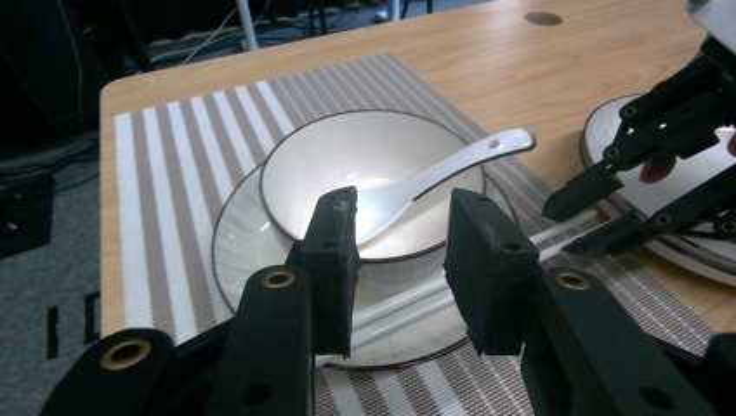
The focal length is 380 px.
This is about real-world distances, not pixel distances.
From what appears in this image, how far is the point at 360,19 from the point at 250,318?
2.227 meters

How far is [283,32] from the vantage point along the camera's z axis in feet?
6.329

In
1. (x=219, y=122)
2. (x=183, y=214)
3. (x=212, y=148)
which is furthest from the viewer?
(x=219, y=122)

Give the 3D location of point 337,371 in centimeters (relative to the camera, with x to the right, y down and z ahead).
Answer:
(-1.6, 8.6, 19.8)

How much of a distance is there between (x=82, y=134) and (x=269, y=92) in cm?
132.8

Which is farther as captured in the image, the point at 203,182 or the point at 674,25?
the point at 674,25

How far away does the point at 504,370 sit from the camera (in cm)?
19.7

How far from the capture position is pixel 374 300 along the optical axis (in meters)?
0.206

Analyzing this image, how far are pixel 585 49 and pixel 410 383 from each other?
0.448 metres

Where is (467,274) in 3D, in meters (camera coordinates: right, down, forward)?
(0.023, 0.016, 0.089)

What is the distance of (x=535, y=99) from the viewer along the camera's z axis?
37.5 cm

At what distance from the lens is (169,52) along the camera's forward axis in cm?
179.5

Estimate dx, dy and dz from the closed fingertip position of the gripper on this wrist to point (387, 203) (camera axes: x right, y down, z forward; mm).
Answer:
(2, -10, 101)

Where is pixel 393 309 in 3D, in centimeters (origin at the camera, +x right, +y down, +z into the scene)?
(1.4, 5.6, 20.8)

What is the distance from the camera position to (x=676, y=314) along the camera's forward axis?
21.7 cm

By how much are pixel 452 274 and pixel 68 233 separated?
1.337m

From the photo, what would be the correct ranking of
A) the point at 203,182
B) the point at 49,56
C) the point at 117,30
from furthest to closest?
the point at 117,30
the point at 49,56
the point at 203,182

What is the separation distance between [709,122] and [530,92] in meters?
0.228

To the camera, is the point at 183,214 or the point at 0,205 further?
the point at 0,205

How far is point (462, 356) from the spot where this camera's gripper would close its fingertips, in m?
0.122

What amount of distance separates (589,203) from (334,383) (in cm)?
16.8

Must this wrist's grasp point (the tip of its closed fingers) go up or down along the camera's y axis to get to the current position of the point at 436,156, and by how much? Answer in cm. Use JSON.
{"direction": "up", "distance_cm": 3.9}

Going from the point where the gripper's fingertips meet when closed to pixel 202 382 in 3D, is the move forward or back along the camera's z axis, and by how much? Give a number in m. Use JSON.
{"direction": "back", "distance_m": 0.051}

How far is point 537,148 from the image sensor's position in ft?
1.058

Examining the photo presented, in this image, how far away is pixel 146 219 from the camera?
0.273 meters

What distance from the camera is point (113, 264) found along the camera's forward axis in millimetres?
246
